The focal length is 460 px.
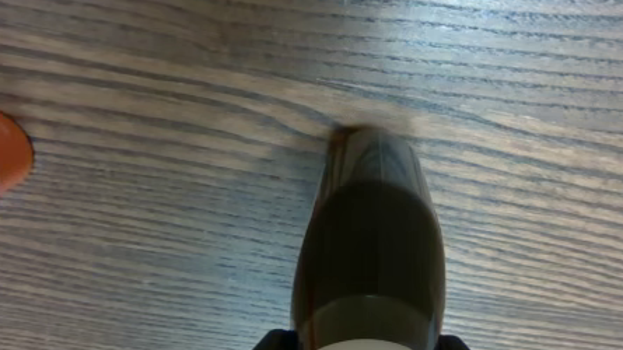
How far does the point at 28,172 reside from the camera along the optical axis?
163mm

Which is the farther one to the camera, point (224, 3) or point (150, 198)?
point (150, 198)

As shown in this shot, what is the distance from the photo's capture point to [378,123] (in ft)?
0.492

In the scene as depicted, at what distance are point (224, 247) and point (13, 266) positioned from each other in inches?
3.10

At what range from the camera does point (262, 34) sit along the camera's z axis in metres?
0.143

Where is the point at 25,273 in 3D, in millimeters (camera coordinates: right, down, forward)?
(-106, 37, 180)

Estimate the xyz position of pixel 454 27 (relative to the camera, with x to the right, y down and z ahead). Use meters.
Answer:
(0.044, -0.045, 0.137)

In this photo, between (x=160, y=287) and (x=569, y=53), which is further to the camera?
(x=160, y=287)

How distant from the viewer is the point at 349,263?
91mm

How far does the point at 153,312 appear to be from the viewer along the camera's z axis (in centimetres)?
18.3

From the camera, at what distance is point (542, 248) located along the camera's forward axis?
162 mm

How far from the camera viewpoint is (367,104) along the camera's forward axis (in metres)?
0.148

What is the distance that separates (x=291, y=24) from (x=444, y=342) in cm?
10.1

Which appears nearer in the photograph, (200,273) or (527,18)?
(527,18)

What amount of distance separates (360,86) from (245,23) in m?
0.040

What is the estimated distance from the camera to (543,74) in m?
0.140

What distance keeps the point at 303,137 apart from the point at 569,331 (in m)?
0.136

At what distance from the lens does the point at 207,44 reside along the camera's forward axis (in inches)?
5.71

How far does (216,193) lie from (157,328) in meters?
0.065

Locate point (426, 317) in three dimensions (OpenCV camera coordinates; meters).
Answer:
(0.022, 0.027, 0.084)
